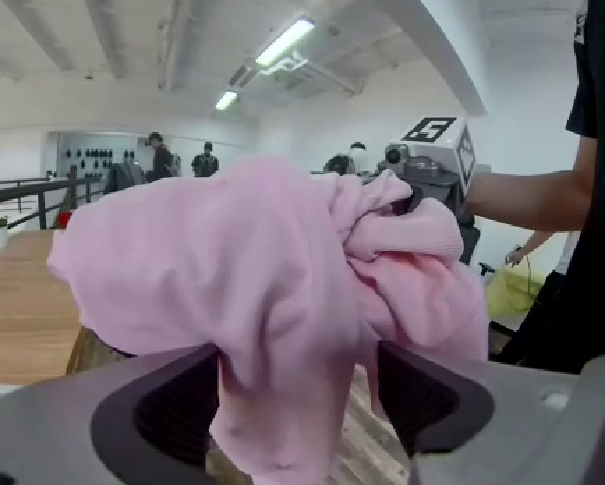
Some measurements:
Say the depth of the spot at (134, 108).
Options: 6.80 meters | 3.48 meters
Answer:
3.48 meters
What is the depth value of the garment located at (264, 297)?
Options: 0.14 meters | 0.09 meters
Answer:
0.09 meters
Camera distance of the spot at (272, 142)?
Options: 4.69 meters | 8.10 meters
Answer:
4.69 meters
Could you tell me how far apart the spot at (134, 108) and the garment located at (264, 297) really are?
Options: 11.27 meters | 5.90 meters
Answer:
5.90 meters
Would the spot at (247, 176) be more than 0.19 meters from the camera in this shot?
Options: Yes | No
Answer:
No
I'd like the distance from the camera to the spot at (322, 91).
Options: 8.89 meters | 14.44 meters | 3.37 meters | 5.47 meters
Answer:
3.37 meters
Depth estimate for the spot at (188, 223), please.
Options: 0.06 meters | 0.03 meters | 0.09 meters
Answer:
0.09 meters
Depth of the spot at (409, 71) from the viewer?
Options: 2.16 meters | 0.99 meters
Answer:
2.16 meters
